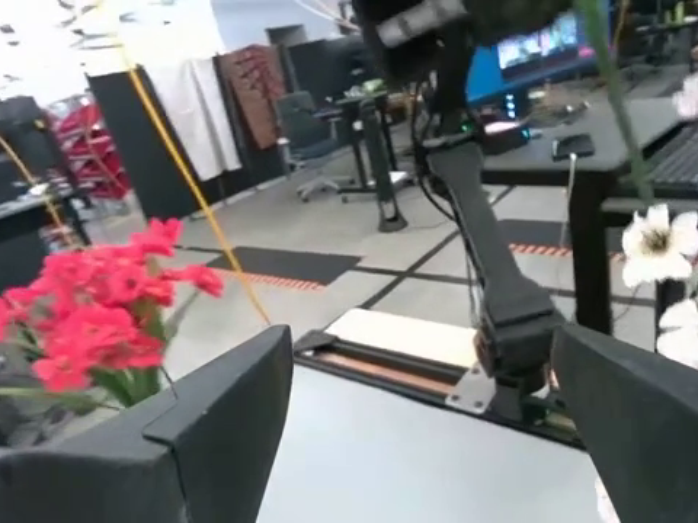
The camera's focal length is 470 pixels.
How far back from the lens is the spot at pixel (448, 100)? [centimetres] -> 54.5 cm, roughly.
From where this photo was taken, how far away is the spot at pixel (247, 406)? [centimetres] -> I'd say 8.0 cm.
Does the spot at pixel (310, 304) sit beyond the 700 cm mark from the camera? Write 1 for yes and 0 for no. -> 0
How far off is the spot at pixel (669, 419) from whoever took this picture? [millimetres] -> I'd say 66 mm.
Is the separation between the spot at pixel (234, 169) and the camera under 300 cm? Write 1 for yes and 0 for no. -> 0
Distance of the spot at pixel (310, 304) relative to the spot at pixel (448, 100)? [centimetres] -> About 254.9 cm apart.
